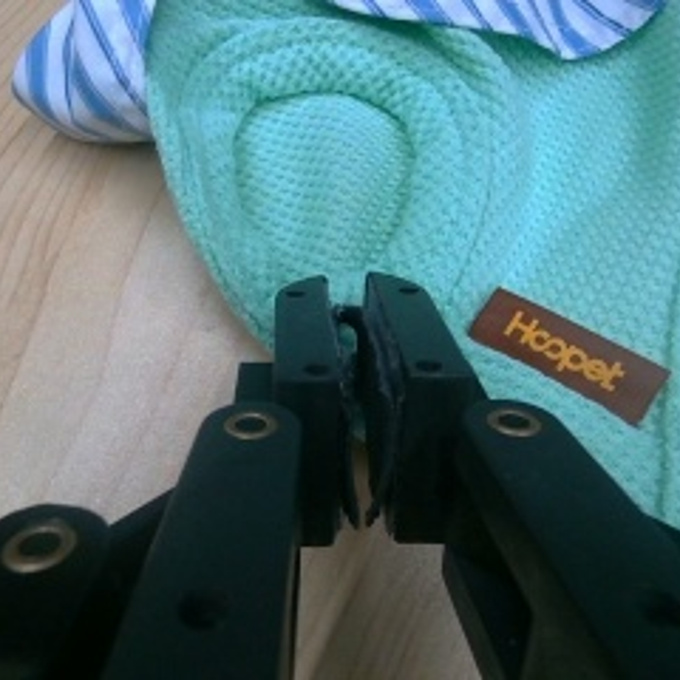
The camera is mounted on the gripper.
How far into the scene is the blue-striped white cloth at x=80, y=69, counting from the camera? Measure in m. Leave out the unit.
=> 0.124
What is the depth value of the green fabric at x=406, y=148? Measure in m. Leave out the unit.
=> 0.119
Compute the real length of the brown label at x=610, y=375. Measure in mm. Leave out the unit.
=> 28
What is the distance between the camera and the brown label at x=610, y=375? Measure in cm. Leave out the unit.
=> 9.5
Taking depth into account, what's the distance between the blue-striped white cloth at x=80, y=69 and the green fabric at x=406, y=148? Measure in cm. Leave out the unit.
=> 6.8
